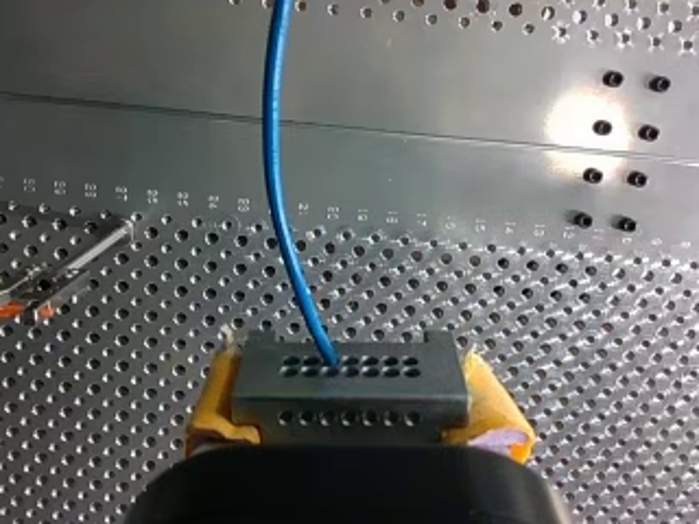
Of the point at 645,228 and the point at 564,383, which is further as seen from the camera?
the point at 564,383

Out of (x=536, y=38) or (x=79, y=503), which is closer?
(x=536, y=38)

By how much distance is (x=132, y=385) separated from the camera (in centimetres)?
47.2

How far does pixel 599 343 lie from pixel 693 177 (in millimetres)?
127

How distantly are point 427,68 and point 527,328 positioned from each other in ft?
0.630

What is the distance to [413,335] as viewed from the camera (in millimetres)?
469

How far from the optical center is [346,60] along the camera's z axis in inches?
16.31

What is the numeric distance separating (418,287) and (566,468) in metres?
0.187

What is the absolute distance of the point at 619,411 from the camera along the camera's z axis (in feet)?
1.596

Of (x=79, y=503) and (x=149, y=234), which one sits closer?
(x=149, y=234)

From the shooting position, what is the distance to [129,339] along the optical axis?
46.2 cm

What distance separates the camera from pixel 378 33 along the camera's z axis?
410mm

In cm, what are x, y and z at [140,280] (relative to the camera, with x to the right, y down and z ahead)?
(-14.3, 1.3, 45.1)

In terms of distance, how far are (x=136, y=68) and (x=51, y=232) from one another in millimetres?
124

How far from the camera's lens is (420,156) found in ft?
1.416

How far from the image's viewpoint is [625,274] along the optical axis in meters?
0.457

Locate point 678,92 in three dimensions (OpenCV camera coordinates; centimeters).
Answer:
(20.8, -10.7, 42.4)
